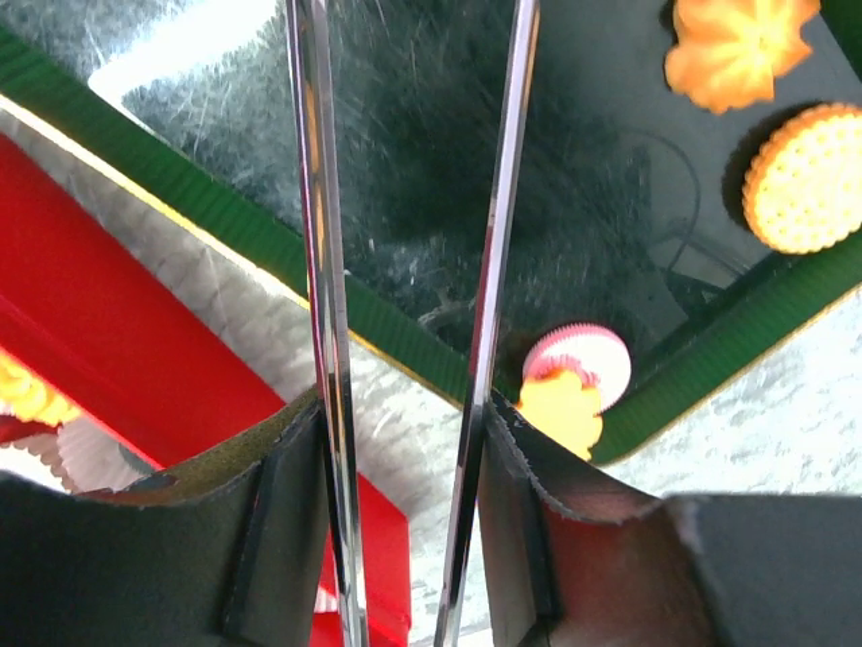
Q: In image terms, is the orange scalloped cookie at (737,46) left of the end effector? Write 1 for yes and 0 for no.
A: 0
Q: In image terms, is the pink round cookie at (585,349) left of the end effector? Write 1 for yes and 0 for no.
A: 0
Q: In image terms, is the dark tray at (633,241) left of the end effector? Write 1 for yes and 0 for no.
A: 0
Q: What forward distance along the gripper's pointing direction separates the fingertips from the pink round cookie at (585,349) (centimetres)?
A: 4.5cm
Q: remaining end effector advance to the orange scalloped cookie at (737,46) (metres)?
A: 0.080m
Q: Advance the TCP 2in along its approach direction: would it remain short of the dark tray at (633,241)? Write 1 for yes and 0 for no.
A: 1
